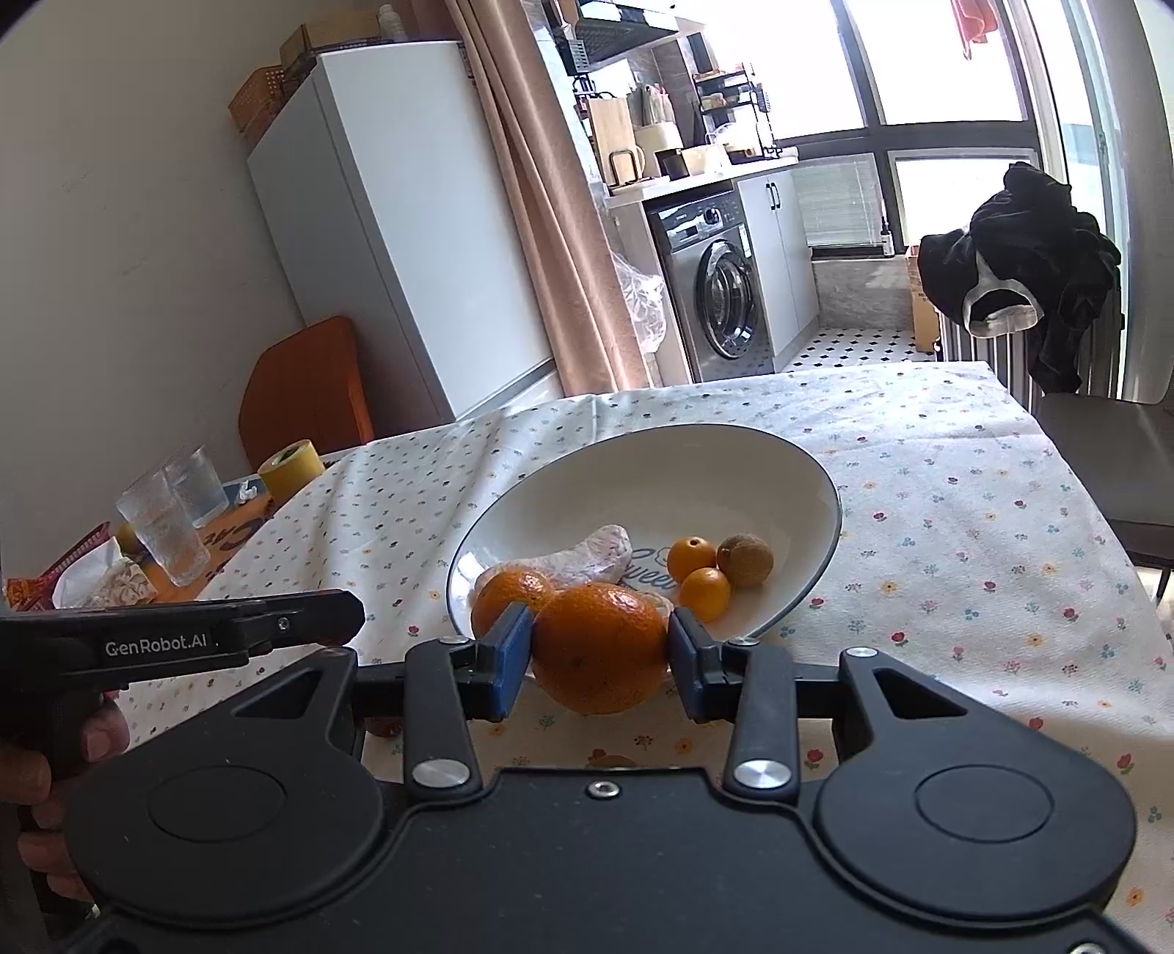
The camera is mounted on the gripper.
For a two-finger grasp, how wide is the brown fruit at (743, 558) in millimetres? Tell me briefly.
Close to 24 millimetres.
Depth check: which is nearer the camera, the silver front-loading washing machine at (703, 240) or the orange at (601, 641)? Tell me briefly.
the orange
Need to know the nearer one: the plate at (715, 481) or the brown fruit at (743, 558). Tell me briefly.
The brown fruit sits closer.
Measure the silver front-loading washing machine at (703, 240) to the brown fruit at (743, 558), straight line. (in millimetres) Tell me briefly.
They're about 1704 millimetres apart.
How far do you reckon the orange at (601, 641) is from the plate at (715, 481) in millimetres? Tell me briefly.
Best guess: 212 millimetres.
